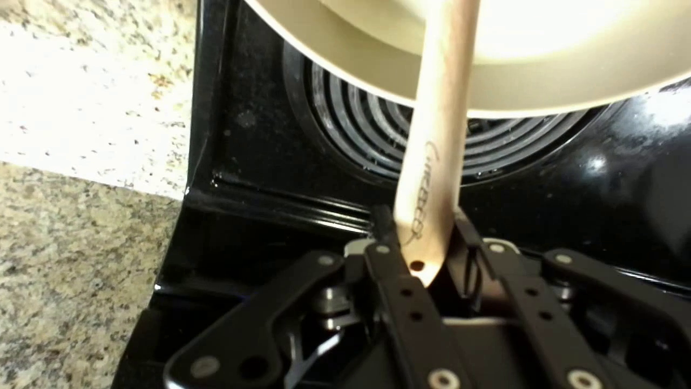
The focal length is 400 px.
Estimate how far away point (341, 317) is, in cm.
12.1
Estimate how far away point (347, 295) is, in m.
0.119
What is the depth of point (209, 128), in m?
0.286
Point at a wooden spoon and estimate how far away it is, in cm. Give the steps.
Position in the image: (428, 192)
Edges: (409, 135), (464, 145)
Apparent size = √((464 - 409)² + (145 - 135)²) = 56 px
Physical size ≈ 2.1 cm
Distance = focal length × physical size / apparent size = 400 × 2.1 / 56 = 15.0 cm
